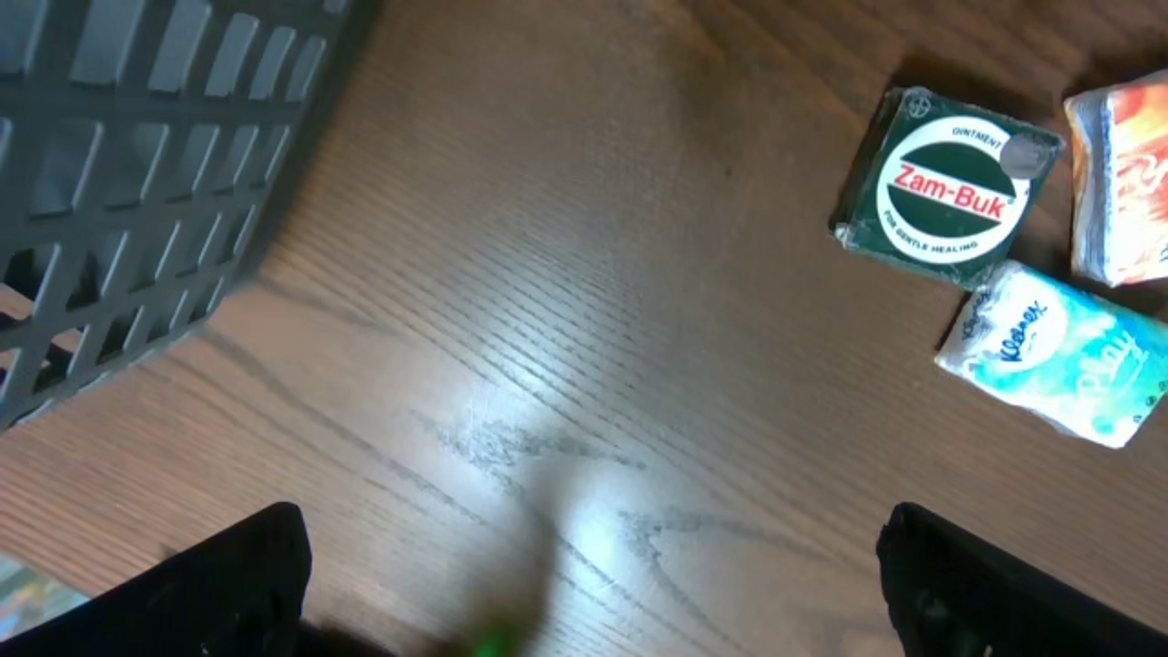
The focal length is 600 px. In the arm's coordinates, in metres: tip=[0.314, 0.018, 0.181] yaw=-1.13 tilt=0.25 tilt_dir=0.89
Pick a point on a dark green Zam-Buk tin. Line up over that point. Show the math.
Dark green Zam-Buk tin: at (955, 163)
Going straight down, the gripper lands at: (630, 307)
Error right in the image ≈ 0.124 m
Error up in the image ≈ 0.066 m
Image right, in the arm's axes = (cos(yaw), sin(yaw)) = (cos(-1.13), sin(-1.13)) = (0.427, -0.904)
Image up, in the arm's axes = (-sin(yaw), cos(yaw)) = (0.904, 0.427)
Move = error right × image right + error up × image up = 0.124 × (0.427, -0.904) + 0.066 × (0.904, 0.427) = (0.113, -0.084) m
Target = tip + move = (0.314, 0.018) + (0.113, -0.084) = (0.427, -0.066) m
Length of the move = √(0.113² + (-0.084)²) = 0.141 m
Lined up before the move (within 0.02 m)? 0.141 ≥ 0.02, so no
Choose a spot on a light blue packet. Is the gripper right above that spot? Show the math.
Light blue packet: at (1055, 349)
Going straight down, the gripper lands at: (630, 307)
Error right in the image ≈ 0.170 m
Error up in the image ≈ -0.005 m
Image right, in the arm's axes = (cos(yaw), sin(yaw)) = (cos(-1.13), sin(-1.13)) = (0.427, -0.904)
Image up, in the arm's axes = (-sin(yaw), cos(yaw)) = (0.904, 0.427)
Move = error right × image right + error up × image up = 0.170 × (0.427, -0.904) + (-0.005) × (0.904, 0.427) = (0.068, -0.156) m
Target = tip + move = (0.314, 0.018) + (0.068, -0.156) = (0.382, -0.138) m
Length of the move = √(0.068² + (-0.156)²) = 0.170 m
Lined up (within 0.02 m)? 0.170 ≥ 0.02, so no
